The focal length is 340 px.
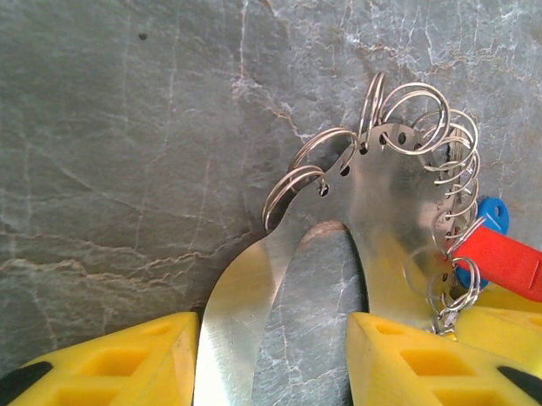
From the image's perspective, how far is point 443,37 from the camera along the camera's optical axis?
12.2 cm

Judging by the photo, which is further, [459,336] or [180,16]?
[459,336]

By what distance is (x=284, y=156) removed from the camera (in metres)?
0.097

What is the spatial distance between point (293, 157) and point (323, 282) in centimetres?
4.7

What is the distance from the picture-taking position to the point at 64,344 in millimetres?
76

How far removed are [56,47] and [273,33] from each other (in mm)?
49

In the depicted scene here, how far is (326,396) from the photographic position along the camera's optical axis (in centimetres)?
13.6

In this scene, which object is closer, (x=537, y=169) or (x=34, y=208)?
(x=34, y=208)

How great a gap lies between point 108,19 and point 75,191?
0.035 m

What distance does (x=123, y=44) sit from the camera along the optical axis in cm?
6.9

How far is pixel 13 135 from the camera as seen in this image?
2.46 inches

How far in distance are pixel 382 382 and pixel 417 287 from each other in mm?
87

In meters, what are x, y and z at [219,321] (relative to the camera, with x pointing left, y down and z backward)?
(0.014, 0.033, -0.096)

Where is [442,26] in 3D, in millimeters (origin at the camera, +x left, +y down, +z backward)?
(-61, -63, -121)

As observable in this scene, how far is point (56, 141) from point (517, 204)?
221 millimetres

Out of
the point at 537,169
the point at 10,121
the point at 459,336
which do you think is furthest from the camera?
the point at 537,169

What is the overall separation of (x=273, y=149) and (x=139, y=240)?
0.042 meters

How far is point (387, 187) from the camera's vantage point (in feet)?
0.397

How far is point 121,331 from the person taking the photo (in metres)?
0.079

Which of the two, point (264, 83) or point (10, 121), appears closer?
point (10, 121)

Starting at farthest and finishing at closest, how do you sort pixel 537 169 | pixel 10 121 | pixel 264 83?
pixel 537 169
pixel 264 83
pixel 10 121

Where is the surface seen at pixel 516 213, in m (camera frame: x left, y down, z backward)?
(-0.140, 0.006, -0.194)

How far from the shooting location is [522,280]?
14.2cm
